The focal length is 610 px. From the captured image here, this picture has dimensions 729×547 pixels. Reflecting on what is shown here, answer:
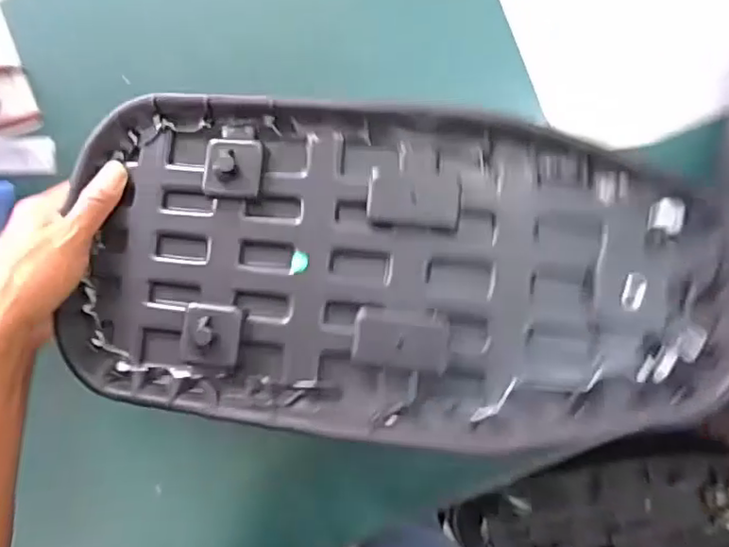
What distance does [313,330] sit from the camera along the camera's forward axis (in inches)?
14.01

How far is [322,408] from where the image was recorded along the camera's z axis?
1.137 ft

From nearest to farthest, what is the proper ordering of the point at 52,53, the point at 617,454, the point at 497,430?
the point at 497,430, the point at 52,53, the point at 617,454

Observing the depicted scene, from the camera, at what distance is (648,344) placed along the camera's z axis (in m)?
0.342

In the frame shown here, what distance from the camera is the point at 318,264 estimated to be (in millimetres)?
357

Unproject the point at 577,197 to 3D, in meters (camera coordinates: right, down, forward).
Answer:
(0.114, -0.042, 0.350)

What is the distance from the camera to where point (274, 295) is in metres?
0.362

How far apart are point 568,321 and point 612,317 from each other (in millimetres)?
21

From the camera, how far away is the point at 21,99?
0.434 m

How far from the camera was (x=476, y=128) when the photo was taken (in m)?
0.348

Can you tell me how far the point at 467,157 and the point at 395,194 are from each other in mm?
46

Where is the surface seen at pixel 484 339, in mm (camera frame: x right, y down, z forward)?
(63, 34, 346)

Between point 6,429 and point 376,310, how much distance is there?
0.718 ft

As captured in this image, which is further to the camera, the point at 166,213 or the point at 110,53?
the point at 110,53

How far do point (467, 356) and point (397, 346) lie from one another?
3.8cm

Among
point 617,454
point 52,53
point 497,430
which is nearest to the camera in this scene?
point 497,430

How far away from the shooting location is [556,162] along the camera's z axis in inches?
13.69

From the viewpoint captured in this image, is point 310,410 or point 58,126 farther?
point 58,126

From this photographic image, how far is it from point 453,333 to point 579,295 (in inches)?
2.72

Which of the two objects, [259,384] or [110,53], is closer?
[259,384]

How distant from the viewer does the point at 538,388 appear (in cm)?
34.1

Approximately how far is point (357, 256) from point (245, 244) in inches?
2.66

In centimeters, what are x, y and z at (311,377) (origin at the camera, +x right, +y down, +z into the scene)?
(-3.1, 5.8, 35.4)
